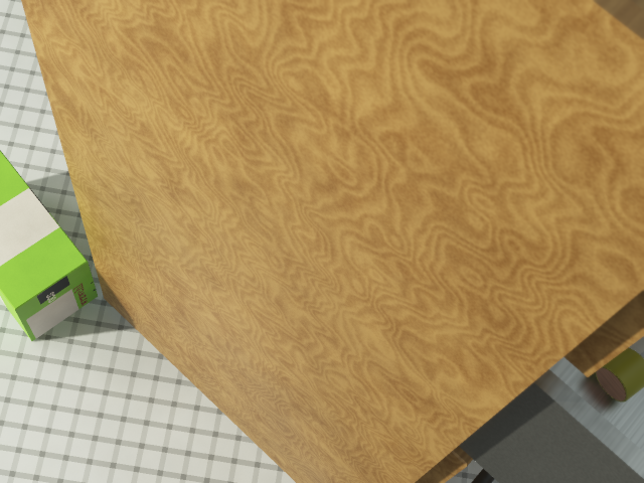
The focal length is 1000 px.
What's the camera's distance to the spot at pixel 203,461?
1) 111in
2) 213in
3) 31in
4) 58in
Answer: 3)
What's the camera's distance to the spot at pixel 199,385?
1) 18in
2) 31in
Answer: 2)
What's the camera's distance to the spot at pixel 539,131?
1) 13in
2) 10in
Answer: 2)
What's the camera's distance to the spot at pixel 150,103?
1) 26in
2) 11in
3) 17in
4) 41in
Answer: 3)
